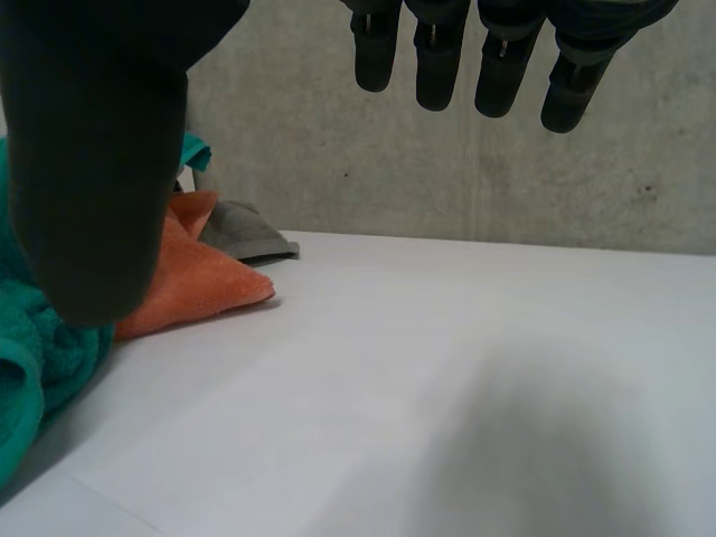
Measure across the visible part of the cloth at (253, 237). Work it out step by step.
Physical span ≈ 12.3 cm
Edge pixels: (210, 215), (291, 257)
Span in pixels = √((291 - 210)² + (257 - 215)²) = 91 px
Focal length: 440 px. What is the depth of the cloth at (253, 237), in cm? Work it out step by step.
Depth = focal length × physical span / span in pixels = 440 × 12.3 / 91 = 59.5 cm
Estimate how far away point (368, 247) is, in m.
0.655
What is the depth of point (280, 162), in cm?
79.2
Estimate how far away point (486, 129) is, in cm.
59.6
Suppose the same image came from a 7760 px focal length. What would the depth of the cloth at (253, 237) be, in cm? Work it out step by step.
Depth = focal length × physical span / span in pixels = 7760 × 12.3 / 91 = 1048.9 cm
